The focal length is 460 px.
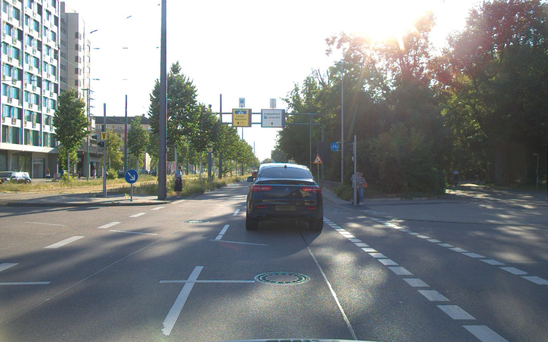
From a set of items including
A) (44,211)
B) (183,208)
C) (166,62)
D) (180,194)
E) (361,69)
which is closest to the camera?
(44,211)

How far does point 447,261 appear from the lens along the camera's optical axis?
7.84m

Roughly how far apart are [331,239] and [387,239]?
4.42ft

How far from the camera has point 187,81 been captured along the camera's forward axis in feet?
95.1

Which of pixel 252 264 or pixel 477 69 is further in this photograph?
pixel 477 69

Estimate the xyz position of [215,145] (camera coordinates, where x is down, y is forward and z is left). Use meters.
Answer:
(-2.31, 48.74, 6.64)

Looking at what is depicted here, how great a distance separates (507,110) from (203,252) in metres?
46.8

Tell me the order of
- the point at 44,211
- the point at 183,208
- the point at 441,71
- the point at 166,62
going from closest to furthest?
the point at 44,211
the point at 183,208
the point at 166,62
the point at 441,71

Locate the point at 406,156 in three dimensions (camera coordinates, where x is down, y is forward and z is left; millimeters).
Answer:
(-681, 27404, -7591)

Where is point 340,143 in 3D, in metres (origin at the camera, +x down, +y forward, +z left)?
(-2.01, 39.03, -5.29)

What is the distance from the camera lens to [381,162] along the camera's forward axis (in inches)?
1078

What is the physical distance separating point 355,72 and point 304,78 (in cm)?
2994

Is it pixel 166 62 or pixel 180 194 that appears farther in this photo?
pixel 180 194

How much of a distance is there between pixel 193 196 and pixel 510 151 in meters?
39.6

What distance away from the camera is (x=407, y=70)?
39.0 metres

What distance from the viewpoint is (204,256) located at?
8.09 meters

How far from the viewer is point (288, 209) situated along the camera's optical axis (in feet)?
35.1

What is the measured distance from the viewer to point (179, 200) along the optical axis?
76.3ft

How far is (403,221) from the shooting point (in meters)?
15.0

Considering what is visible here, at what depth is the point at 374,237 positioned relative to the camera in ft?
35.7

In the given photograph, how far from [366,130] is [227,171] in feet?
94.1

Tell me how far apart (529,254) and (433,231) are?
3.63 metres

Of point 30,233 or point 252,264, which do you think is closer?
point 252,264
